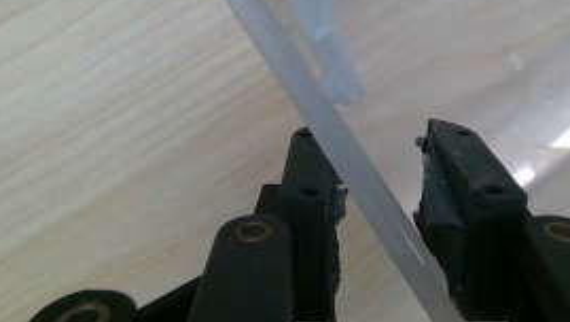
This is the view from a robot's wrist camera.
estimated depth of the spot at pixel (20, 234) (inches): 7
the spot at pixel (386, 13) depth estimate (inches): 7
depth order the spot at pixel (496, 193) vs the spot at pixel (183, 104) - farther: spot at pixel (183, 104)
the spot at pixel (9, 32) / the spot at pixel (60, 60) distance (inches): 1
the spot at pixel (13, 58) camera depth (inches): 7
